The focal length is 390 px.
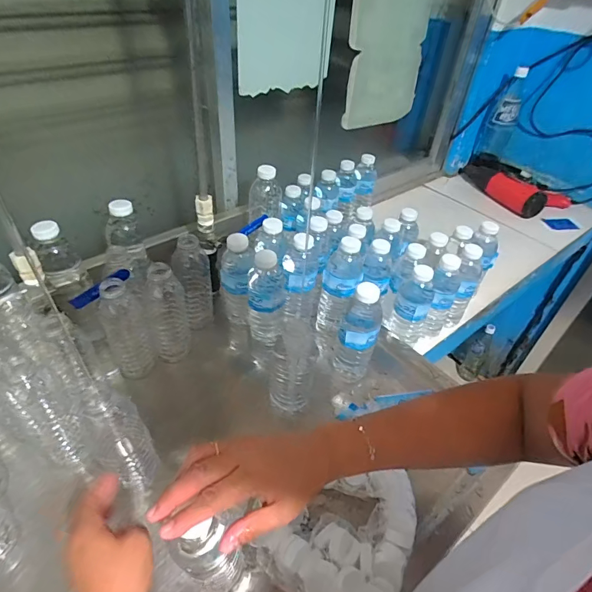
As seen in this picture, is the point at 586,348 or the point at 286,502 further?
the point at 586,348

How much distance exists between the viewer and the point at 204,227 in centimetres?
63.0

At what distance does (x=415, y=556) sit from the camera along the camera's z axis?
0.447 meters

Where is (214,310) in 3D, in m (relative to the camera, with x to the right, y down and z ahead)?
(-0.149, 0.026, 0.723)

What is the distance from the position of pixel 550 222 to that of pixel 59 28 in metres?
1.198

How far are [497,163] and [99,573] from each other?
133.9 centimetres

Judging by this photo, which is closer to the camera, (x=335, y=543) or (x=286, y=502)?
(x=286, y=502)

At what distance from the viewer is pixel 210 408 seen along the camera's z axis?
644mm

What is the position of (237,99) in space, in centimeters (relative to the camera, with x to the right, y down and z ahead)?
(-9.9, -33.6, 67.5)

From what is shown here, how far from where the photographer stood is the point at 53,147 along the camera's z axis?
806 millimetres

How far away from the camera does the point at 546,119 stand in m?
1.110

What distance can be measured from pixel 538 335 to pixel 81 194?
1.513 metres

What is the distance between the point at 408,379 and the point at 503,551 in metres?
0.375

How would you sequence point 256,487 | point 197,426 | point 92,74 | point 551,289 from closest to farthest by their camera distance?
point 256,487 → point 197,426 → point 92,74 → point 551,289

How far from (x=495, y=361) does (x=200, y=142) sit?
4.707ft

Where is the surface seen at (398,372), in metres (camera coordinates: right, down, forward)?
(0.165, 0.123, 0.633)

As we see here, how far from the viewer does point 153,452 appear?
1.641 feet

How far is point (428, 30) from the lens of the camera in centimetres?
104.0

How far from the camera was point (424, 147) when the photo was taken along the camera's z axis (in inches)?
50.40

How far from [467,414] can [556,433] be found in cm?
7.2

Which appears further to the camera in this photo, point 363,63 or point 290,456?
point 363,63

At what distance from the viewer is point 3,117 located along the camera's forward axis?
74.6cm

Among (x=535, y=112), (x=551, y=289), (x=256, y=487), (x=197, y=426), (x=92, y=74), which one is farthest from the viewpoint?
(x=551, y=289)
